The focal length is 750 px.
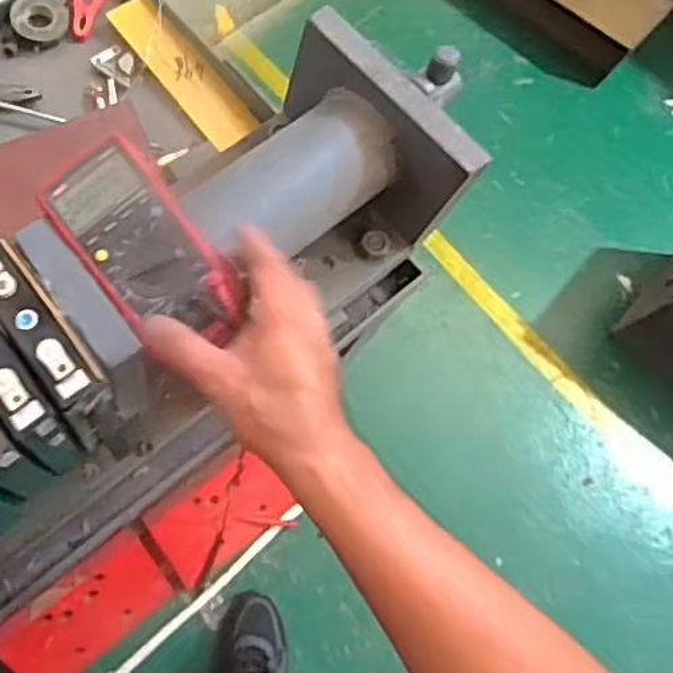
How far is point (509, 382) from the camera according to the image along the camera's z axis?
5.472ft

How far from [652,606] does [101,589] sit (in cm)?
99.8

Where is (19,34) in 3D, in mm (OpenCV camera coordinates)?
(-407, -391, 857)

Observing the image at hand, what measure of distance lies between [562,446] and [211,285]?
1.274 meters

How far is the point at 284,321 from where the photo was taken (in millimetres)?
475

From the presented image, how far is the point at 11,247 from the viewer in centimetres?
50.6

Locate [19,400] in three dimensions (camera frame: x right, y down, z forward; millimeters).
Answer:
(-211, 43, 475)

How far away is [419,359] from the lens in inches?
63.85

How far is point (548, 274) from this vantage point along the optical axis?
1767 millimetres

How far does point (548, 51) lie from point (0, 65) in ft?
4.686

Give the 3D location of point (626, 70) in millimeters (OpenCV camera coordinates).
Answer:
(650, -644, 1901)

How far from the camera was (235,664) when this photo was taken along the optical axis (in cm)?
133.3

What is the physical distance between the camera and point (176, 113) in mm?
885

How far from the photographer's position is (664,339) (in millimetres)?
1619

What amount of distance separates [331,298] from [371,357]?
80.0 centimetres

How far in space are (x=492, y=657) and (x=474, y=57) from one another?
166.3 centimetres

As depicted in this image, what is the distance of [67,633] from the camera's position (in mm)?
1272
